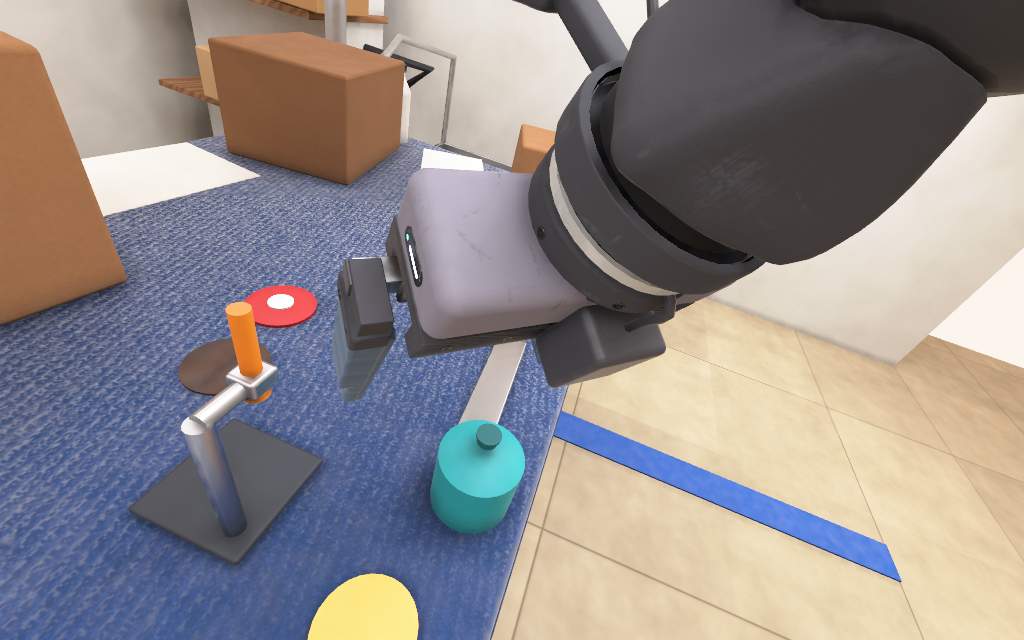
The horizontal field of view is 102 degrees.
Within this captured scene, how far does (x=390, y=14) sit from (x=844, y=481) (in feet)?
10.613

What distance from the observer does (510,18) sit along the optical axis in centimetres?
222.8

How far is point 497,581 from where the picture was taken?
420mm

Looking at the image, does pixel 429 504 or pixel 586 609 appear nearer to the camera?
pixel 429 504

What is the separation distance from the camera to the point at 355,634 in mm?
357

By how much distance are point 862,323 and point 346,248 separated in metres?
2.940

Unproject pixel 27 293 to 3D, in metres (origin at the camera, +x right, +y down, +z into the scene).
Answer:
(-0.596, -0.033, 0.517)

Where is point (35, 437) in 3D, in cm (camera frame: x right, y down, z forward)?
(-48.1, 11.9, 42.4)

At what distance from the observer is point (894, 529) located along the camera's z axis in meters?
1.590

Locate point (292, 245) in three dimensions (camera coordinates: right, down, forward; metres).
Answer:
(-0.408, -0.138, 0.781)

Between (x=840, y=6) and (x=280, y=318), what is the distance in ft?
2.230

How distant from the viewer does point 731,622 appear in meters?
1.194

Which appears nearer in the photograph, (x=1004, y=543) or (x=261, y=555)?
(x=261, y=555)

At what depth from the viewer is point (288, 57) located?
89.1cm

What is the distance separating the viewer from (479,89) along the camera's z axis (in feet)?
8.081

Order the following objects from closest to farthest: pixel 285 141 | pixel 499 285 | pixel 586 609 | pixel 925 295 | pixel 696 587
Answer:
pixel 499 285, pixel 285 141, pixel 586 609, pixel 696 587, pixel 925 295

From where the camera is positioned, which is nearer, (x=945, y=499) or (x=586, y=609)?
(x=586, y=609)

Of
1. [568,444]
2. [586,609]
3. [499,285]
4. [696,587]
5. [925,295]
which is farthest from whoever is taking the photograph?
[925,295]

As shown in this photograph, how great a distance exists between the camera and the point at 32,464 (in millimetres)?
405

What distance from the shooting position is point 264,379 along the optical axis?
1.094 ft

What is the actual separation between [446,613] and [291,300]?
0.487m

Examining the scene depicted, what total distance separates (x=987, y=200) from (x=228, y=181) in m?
3.119

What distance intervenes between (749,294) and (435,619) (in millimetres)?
2749
